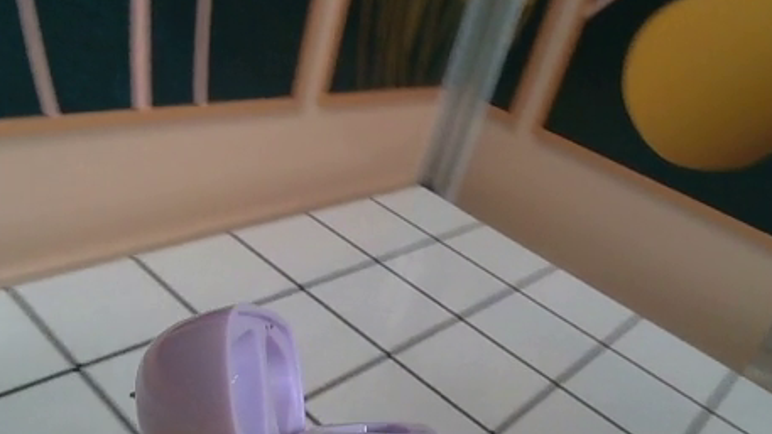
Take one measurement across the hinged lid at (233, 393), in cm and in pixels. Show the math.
Physical size ≈ 2.2 cm
Endpoints: (136, 402), (301, 387)
Size in the image = √((301 − 136)² + (402 − 387)²) = 166 px
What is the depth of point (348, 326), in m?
0.541
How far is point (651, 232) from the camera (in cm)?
72.9
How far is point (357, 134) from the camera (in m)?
0.735
